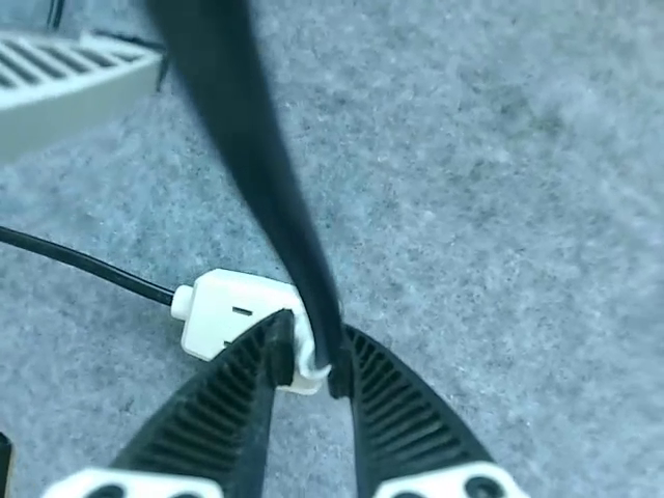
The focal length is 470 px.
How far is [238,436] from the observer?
0.287 feet

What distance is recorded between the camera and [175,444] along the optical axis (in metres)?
0.083

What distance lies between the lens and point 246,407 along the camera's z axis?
93 mm

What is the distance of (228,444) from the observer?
86 millimetres

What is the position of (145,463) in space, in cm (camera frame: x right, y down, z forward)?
(-3.3, 3.5, 7.8)

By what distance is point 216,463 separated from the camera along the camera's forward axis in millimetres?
82

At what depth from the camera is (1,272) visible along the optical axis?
6.26 inches

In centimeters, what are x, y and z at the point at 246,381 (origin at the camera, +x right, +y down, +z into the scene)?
(-2.1, 2.8, 9.9)

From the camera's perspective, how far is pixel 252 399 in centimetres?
9.5

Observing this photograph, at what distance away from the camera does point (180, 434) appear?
0.084 metres

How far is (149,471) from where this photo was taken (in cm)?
7.7
